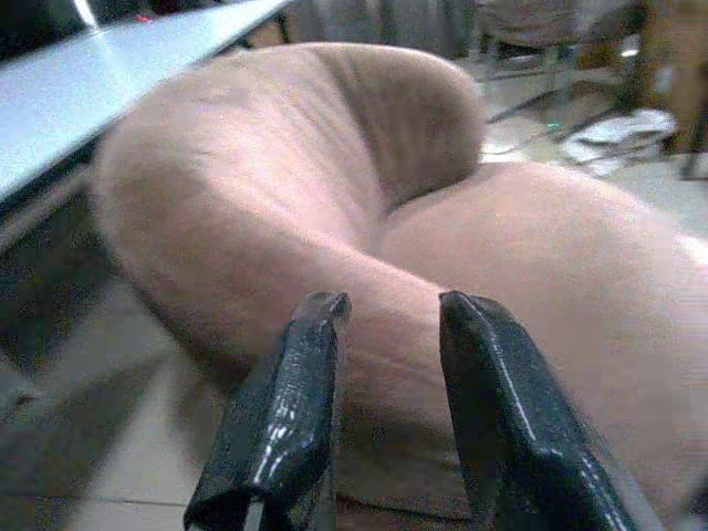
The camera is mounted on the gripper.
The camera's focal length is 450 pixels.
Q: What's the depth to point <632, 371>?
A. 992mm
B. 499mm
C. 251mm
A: B
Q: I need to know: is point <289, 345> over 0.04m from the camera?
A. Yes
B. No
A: A
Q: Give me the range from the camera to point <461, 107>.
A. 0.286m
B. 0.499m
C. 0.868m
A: C
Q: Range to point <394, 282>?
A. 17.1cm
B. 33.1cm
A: B
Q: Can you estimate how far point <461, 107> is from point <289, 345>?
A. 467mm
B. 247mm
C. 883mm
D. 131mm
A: C
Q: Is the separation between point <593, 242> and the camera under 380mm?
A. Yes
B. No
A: B
